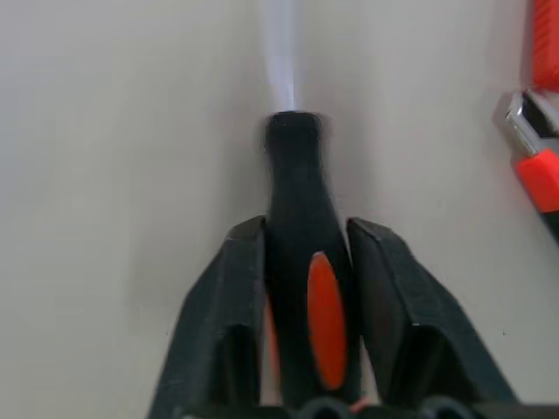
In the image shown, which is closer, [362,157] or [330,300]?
[330,300]

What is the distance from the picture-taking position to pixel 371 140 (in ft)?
0.373

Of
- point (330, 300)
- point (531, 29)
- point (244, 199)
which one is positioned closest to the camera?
point (330, 300)

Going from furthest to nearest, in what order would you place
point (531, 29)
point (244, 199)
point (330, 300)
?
point (531, 29)
point (244, 199)
point (330, 300)

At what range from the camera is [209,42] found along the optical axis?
0.114 metres

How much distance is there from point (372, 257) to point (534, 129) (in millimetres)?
86

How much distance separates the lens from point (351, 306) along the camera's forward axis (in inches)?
3.18

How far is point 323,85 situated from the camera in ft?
0.378

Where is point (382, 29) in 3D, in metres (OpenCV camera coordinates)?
(0.037, -0.065, 0.122)

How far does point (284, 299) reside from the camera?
8.1 centimetres

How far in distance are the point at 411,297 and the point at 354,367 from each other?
1.01 inches

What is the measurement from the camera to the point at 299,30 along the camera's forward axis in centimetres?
11.7

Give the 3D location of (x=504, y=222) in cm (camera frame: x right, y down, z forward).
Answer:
(7.5, 0.4, 11.2)

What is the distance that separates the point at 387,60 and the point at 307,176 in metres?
0.060

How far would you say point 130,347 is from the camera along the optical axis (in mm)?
94

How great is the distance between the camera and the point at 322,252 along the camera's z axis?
0.083 metres

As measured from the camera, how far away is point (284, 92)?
0.372 feet

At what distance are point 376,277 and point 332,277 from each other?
1.1 centimetres

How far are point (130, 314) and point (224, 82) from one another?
77mm

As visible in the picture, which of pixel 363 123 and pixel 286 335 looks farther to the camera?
pixel 363 123

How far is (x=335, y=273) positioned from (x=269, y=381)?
1.35 inches

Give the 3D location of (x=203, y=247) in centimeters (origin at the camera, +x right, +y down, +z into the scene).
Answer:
(-2.2, 1.1, 10.2)
